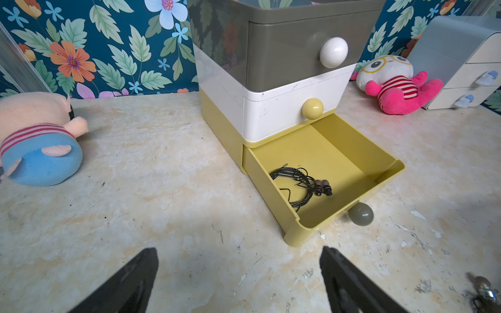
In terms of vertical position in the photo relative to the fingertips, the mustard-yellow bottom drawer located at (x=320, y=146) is further up.
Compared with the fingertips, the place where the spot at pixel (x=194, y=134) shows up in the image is higher.
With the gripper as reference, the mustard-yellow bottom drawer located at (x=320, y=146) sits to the right.
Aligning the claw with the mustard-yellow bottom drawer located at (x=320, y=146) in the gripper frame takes 156 millimeters right and 53 millimeters down.
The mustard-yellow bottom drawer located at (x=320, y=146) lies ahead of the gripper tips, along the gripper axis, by 260 millimeters.
